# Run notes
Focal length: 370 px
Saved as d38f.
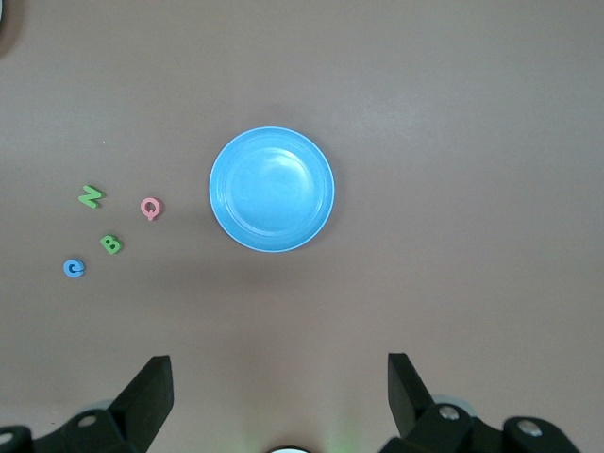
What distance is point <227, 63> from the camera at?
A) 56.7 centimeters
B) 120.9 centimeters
A)
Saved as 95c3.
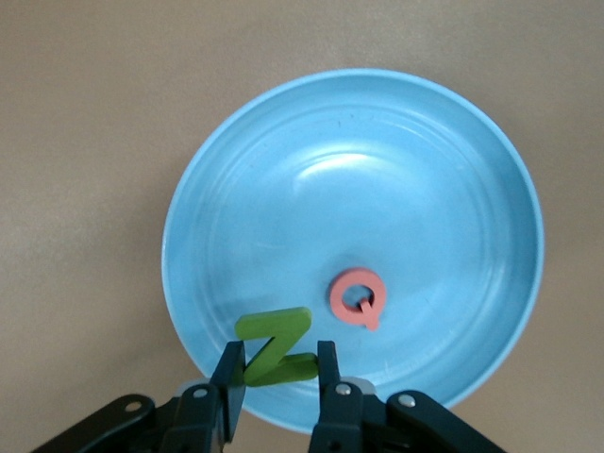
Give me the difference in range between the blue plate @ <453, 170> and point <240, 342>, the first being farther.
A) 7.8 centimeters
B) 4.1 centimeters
B)
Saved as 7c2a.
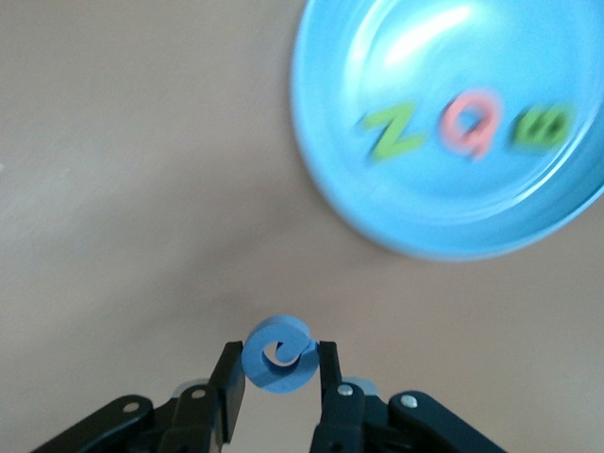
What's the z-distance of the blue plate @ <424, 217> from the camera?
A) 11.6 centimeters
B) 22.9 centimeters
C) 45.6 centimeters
B)
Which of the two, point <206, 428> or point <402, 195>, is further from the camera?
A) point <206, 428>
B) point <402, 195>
B)
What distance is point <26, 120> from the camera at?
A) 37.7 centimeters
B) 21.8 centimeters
B)
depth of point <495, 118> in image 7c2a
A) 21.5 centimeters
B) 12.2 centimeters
A)
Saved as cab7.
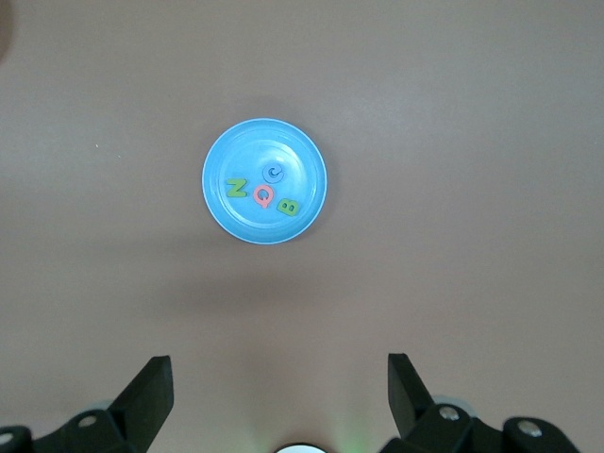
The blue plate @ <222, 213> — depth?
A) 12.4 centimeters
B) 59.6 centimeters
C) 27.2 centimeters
B)
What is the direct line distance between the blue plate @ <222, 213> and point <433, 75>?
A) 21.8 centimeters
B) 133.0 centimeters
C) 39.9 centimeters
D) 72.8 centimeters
C)
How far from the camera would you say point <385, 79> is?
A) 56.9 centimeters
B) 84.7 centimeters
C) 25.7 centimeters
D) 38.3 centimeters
A)
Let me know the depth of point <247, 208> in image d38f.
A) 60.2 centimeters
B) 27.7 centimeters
A)
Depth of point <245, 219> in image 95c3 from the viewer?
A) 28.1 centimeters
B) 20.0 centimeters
B)
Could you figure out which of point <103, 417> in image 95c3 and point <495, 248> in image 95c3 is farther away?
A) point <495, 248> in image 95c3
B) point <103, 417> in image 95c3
A)
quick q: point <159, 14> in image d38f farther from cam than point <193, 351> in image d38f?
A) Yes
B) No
B)
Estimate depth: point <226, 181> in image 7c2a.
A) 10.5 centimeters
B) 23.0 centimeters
B)
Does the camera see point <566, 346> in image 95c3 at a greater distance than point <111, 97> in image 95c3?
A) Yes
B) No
A)
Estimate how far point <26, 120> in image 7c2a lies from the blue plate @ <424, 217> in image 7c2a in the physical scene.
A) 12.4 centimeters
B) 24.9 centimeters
B)
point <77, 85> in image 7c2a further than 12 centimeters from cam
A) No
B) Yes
B)
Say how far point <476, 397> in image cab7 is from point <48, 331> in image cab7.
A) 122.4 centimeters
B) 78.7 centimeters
B)
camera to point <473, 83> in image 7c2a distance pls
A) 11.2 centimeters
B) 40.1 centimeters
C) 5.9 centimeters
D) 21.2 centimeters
D)
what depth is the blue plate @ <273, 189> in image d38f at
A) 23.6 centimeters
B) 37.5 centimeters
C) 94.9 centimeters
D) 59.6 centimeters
D)
